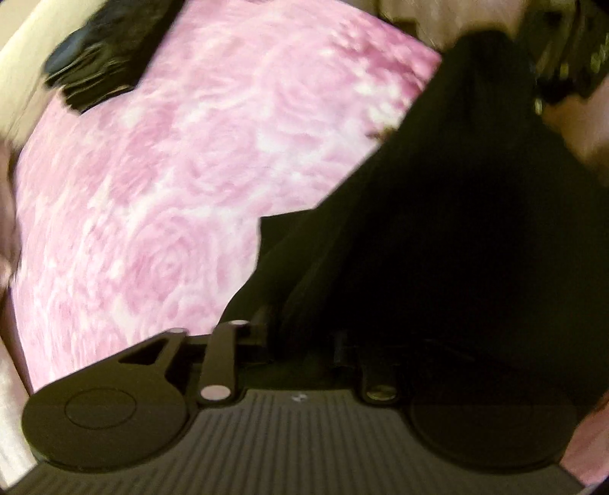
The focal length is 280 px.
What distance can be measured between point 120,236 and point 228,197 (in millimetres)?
154

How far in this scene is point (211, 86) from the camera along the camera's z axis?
0.275m

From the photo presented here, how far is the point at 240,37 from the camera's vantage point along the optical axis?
0.282m

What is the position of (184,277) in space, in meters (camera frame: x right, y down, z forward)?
(-0.112, 0.020, 0.241)

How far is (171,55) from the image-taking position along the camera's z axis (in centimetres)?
31.8

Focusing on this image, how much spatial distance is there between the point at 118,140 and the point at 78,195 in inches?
4.44

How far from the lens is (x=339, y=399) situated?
6.2 cm

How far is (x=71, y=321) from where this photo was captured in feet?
0.948

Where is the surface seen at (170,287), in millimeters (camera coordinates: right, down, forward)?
(-128, 30, 244)

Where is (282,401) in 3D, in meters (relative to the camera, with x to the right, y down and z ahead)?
(-0.006, 0.035, 0.061)

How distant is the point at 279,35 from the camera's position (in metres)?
0.264

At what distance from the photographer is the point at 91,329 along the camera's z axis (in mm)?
273

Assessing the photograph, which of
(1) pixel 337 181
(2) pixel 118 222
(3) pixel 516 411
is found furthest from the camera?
(2) pixel 118 222

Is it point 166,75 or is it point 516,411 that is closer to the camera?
point 516,411

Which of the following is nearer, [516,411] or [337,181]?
[516,411]

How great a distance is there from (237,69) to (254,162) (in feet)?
0.458

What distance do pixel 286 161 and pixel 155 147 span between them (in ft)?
0.579

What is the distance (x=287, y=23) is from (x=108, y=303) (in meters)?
0.405

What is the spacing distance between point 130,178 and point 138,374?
0.308m

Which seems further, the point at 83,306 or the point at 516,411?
the point at 83,306

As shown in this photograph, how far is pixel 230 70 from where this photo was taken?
272mm

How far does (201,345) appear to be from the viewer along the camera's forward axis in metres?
0.088

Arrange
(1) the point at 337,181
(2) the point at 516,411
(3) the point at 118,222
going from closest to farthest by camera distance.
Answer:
1. (2) the point at 516,411
2. (1) the point at 337,181
3. (3) the point at 118,222
